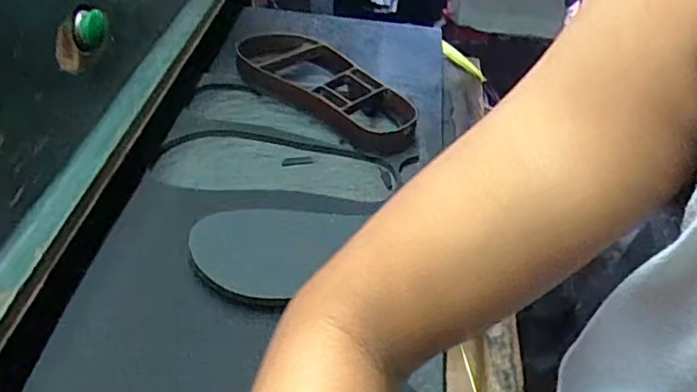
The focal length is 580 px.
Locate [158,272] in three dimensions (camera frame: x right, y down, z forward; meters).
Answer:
(-0.179, 0.072, 0.550)

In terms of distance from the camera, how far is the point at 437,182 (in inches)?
10.61

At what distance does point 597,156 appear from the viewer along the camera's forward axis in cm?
21.9

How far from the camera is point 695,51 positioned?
7.69 inches

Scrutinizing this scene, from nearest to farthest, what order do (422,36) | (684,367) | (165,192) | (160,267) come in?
1. (684,367)
2. (160,267)
3. (165,192)
4. (422,36)

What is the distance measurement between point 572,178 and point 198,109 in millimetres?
627

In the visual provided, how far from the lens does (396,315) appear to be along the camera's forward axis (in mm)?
261

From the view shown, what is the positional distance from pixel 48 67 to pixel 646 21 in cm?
46.1

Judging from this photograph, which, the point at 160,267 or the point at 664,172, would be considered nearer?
the point at 664,172

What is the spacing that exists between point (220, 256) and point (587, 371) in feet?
1.19

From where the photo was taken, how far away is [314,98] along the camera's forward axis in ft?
2.51

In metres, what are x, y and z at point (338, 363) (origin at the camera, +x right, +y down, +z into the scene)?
(-0.004, 0.076, 0.266)

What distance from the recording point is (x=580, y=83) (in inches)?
8.71

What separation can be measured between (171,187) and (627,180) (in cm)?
52.4

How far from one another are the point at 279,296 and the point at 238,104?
344 mm

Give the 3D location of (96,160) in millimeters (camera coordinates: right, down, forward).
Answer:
(-241, -34, 558)

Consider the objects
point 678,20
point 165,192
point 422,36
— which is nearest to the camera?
point 678,20

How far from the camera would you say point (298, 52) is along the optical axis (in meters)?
0.82

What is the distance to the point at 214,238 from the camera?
0.58 metres

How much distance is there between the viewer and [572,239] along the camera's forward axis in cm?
23.2

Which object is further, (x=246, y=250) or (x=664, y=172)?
(x=246, y=250)

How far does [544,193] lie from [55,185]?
1.424 feet

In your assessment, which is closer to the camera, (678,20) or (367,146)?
(678,20)
